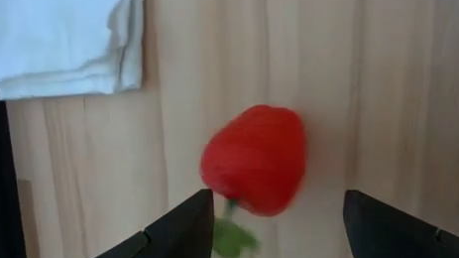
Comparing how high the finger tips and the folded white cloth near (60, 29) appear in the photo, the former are lower.
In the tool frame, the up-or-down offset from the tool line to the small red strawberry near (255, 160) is 1.4 cm up.
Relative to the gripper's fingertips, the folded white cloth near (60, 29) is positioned 11.3 cm to the left, 5.8 cm up and 8.8 cm forward.
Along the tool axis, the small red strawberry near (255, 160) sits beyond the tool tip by 0.9 cm.
